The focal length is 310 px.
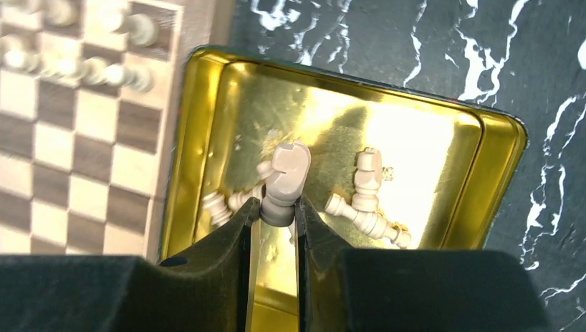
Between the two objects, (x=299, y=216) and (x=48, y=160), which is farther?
(x=48, y=160)

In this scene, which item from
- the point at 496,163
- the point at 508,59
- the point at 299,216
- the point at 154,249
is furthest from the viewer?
the point at 154,249

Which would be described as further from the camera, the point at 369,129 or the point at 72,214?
the point at 72,214

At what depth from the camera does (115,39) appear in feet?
0.628

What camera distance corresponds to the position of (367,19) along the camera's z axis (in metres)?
0.188

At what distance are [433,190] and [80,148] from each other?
235mm

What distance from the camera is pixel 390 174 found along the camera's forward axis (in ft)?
0.654

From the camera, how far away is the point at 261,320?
8.82 inches

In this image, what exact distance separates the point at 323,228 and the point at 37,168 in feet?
0.738

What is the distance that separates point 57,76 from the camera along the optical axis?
0.202 metres

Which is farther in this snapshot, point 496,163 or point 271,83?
point 271,83

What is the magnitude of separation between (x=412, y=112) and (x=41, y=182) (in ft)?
0.850

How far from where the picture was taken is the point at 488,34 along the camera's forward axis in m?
0.179

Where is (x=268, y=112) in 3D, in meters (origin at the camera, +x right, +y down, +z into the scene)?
(-0.016, -0.035, 0.205)

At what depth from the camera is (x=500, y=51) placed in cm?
17.9

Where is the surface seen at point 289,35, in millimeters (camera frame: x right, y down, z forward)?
(-2, -83, 198)

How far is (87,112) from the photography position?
20.4 centimetres

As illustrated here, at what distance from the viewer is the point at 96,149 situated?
208 mm

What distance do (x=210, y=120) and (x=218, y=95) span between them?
0.017m

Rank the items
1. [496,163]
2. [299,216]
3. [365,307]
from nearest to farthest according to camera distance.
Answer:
[365,307]
[299,216]
[496,163]

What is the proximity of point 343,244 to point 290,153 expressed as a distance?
0.056 metres

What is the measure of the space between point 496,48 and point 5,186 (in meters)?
0.343

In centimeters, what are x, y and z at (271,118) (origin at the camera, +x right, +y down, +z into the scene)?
(-1.4, -3.1, 20.5)
